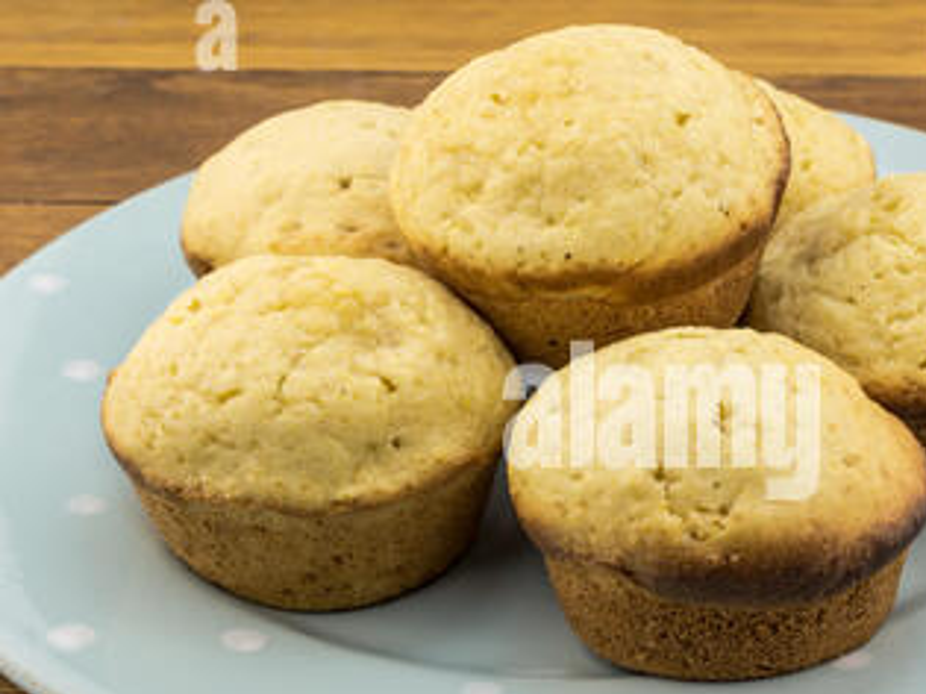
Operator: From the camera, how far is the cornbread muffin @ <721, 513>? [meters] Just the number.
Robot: 0.410
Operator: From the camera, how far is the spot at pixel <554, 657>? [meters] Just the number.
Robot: 0.438
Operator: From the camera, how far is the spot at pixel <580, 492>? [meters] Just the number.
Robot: 0.418
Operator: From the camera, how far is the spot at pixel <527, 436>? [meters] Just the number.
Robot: 0.430
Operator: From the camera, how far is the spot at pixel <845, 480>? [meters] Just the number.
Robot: 0.415
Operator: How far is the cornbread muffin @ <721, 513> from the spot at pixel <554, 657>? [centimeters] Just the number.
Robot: 4.7
